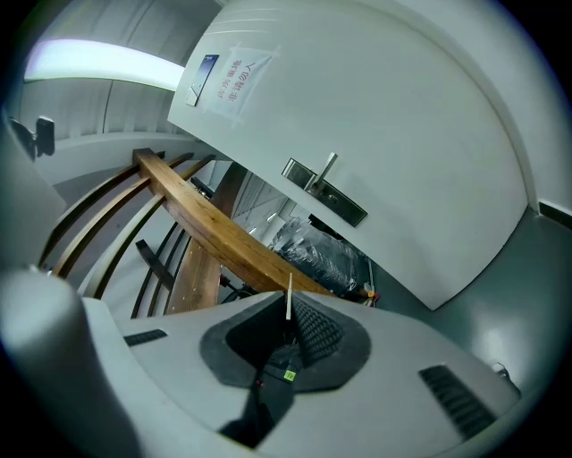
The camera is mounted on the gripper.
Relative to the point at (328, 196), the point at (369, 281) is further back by 0.734 m.
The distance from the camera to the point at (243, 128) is 0.461 m.
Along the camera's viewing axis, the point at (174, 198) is 0.598 m out.
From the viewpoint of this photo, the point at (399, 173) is 0.356 m away.
